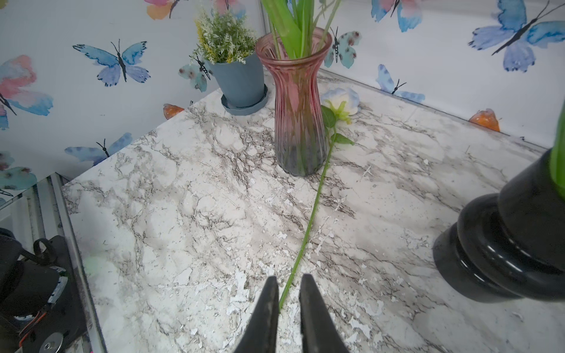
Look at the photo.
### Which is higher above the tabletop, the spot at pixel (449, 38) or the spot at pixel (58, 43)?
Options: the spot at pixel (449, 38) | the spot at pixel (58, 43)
the spot at pixel (58, 43)

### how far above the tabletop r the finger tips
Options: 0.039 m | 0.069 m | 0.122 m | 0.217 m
0.217 m

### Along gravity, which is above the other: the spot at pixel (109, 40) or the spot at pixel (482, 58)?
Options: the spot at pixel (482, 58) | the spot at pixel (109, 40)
the spot at pixel (109, 40)

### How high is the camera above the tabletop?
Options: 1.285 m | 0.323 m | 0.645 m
0.323 m

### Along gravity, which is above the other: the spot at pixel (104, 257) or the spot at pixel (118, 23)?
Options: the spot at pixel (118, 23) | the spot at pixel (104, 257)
the spot at pixel (118, 23)

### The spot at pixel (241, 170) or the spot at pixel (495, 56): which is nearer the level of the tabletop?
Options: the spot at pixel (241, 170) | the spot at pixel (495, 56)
the spot at pixel (241, 170)

